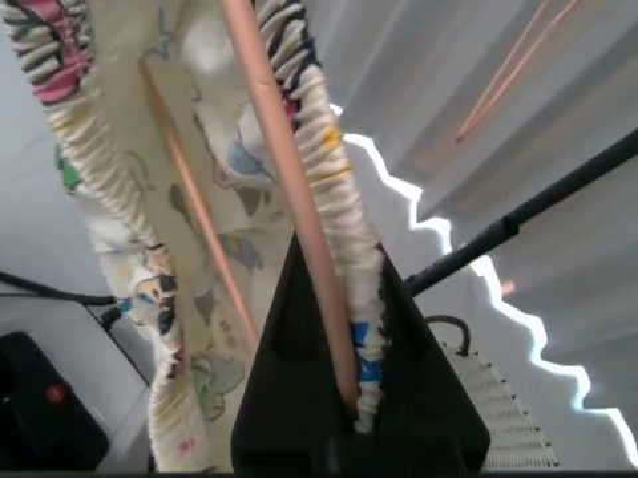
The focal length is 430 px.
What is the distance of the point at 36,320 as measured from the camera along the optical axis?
76.2 centimetres

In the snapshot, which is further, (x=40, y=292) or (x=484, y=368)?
(x=40, y=292)

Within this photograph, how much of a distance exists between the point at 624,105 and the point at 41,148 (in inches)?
56.22

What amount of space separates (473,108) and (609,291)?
607 mm

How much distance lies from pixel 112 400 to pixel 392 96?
3.642ft

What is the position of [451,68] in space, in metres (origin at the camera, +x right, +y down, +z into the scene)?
(0.349, -0.451, 1.155)

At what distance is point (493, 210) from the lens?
131.0cm

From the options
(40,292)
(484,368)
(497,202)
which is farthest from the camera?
(497,202)

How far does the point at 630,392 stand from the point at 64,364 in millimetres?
1465

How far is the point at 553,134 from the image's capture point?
107.3 centimetres

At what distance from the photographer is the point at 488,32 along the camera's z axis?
40.79 inches

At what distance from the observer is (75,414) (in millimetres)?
724

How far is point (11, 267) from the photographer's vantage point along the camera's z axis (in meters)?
0.997

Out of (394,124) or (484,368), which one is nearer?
(484,368)

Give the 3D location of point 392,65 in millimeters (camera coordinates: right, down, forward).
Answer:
(216, -509, 1275)

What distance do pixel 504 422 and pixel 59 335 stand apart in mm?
861

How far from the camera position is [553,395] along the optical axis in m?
1.385

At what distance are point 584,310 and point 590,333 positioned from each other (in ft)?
0.255

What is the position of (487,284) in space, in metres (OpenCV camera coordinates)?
(0.557, 0.152, 1.460)

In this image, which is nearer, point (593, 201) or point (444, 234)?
point (593, 201)

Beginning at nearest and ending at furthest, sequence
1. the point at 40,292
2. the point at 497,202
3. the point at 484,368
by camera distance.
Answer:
the point at 484,368 < the point at 40,292 < the point at 497,202

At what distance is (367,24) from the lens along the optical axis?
126.1 centimetres

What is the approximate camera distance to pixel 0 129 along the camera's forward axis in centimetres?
113.3
